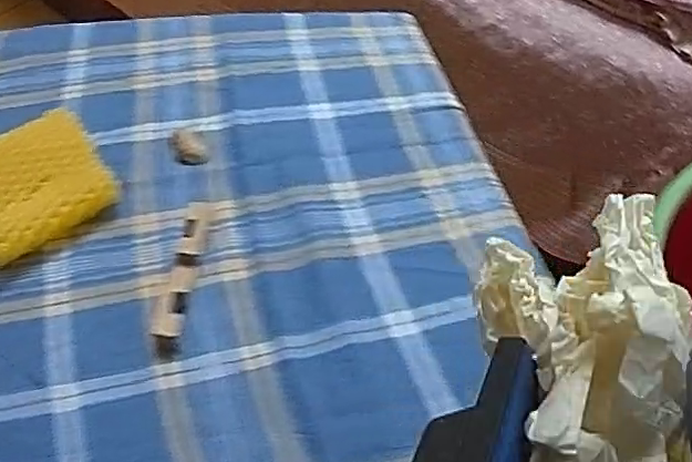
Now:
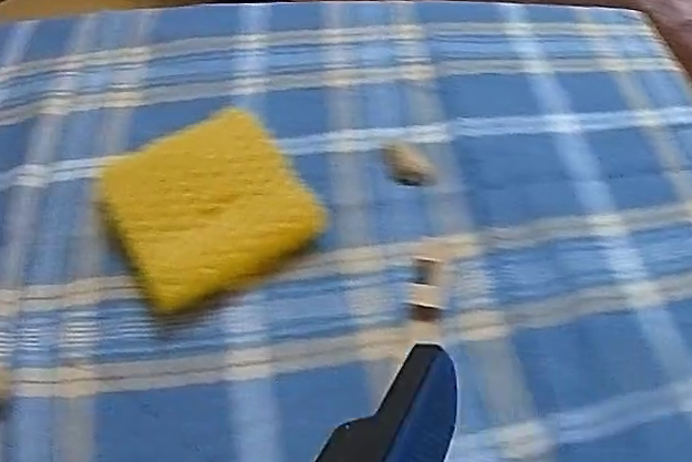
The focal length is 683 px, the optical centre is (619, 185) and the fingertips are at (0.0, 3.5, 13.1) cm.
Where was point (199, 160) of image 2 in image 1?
[27, 149]
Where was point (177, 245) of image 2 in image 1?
[6, 214]
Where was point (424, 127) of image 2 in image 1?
[206, 119]
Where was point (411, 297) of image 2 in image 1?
[177, 248]
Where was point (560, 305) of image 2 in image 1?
[297, 253]
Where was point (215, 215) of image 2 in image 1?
[35, 191]
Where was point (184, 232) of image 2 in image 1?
[11, 204]
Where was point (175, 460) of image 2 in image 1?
[4, 377]
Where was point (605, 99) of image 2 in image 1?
[362, 89]
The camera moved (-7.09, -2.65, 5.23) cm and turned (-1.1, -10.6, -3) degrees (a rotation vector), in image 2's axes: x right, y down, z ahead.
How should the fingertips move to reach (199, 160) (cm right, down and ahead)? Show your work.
Match in image 1: (27, 149)
Lens distortion: too large to triangulate
Depth ≈ 23.7 cm
Right of the camera ≈ -16.9 cm
Down from the camera ≈ -1.0 cm
Offset = (right, down, depth) − fingertips = (-16.9, -1.0, 23.7) − (0.0, 3.5, 13.1) = (-16.9, -4.5, 10.6) cm
Is that point where the fingertips would close? no
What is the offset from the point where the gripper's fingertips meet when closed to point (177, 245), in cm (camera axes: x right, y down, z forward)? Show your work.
Match in image 1: (6, 214)
Lens distortion: too large to triangulate
Depth ≈ 20.9 cm
Right of the camera ≈ -16.0 cm
Down from the camera ≈ 2.2 cm
Offset = (right, down, depth) − fingertips = (-16.0, 2.2, 20.9) − (0.0, 3.5, 13.1) = (-16.0, -1.3, 7.8) cm
Is that point where the fingertips would close? no
